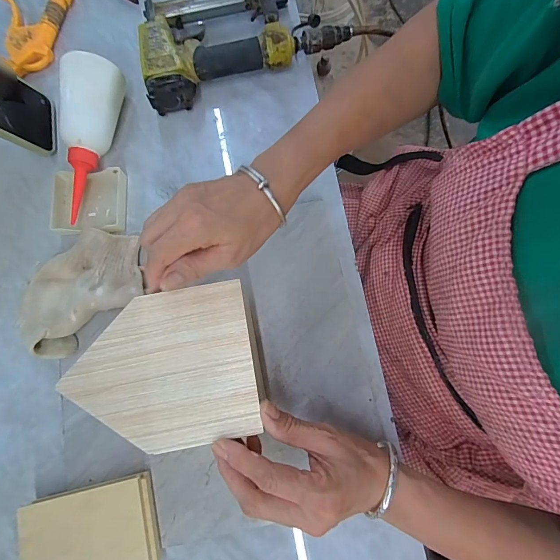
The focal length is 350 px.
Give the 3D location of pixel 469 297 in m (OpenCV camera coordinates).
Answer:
(0.129, 0.012, 0.238)

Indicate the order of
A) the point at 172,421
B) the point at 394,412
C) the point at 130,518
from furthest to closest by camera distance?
the point at 394,412 → the point at 130,518 → the point at 172,421

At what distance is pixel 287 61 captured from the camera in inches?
16.00

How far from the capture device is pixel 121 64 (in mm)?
427

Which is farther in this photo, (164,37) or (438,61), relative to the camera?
(164,37)

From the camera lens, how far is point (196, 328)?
10.81 inches

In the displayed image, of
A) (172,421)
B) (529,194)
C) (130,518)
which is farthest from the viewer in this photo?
(130,518)

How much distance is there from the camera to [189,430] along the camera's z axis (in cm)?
25.9

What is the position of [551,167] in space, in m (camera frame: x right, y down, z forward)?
(0.148, -0.062, 0.191)

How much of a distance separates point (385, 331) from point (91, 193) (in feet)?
1.177

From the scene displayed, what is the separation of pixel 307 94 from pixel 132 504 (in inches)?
18.28

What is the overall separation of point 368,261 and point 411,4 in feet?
4.495

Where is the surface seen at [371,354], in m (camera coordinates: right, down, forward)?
(0.093, 0.076, 0.356)

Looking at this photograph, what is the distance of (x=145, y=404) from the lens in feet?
0.865

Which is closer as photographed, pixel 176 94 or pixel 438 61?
pixel 438 61

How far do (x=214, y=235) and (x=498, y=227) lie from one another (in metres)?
0.180

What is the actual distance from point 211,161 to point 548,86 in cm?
31.1

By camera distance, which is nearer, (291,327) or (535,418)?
(535,418)

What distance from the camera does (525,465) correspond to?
8.95 inches

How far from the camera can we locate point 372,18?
4.122 ft

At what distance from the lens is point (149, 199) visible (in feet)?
1.306

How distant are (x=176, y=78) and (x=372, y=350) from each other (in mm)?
358

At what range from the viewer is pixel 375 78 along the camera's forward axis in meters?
0.268
